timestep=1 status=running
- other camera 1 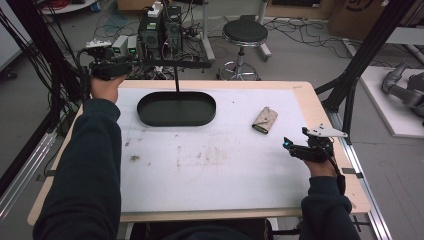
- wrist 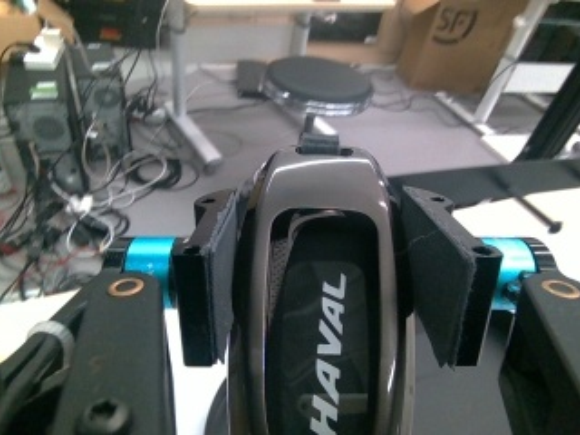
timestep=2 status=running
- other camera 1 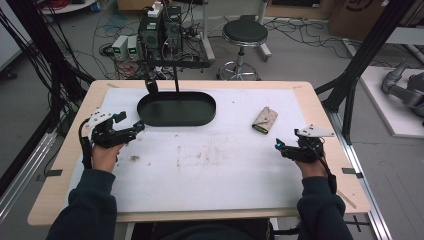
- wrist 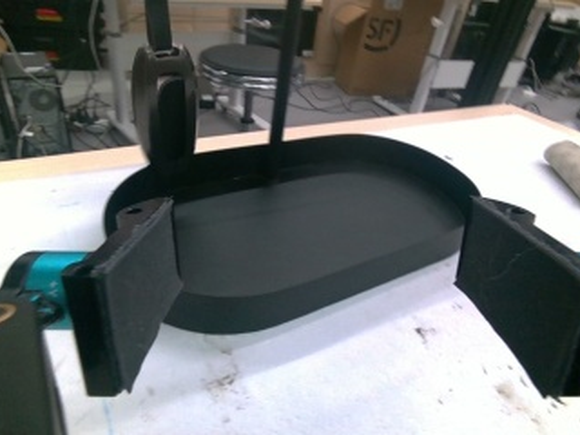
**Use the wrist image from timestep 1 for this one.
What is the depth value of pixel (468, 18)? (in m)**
2.40

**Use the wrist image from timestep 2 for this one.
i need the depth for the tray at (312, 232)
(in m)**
0.30

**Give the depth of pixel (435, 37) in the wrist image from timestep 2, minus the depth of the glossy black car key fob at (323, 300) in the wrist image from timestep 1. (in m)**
2.16

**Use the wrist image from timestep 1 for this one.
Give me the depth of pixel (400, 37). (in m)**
2.79

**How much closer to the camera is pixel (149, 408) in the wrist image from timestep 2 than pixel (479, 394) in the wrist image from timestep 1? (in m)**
0.15

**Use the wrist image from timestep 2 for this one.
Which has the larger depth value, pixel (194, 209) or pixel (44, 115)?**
pixel (44, 115)

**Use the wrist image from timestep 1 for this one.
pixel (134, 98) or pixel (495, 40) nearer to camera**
pixel (134, 98)

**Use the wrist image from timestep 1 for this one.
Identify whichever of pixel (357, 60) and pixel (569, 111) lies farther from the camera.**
pixel (357, 60)

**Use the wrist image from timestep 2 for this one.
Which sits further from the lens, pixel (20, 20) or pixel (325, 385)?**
pixel (20, 20)

